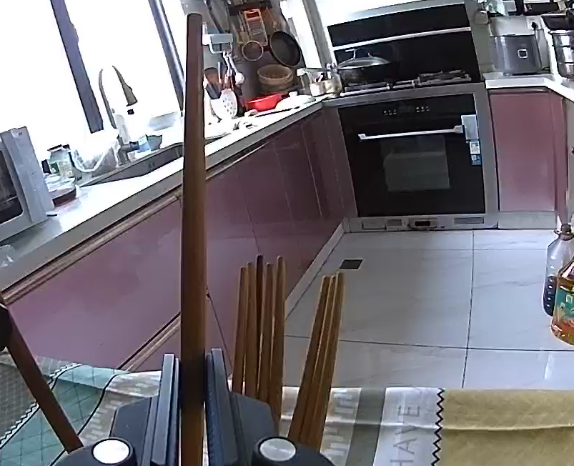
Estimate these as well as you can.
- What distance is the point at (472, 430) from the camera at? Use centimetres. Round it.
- 31 centimetres.
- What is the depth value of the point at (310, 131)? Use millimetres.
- 2167 millimetres.
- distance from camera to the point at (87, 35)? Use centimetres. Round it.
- 173 centimetres.
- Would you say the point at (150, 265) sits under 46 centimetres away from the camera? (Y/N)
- N.
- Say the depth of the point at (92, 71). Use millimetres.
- 1763 millimetres.
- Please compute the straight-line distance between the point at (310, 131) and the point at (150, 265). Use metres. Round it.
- 1.32 metres.
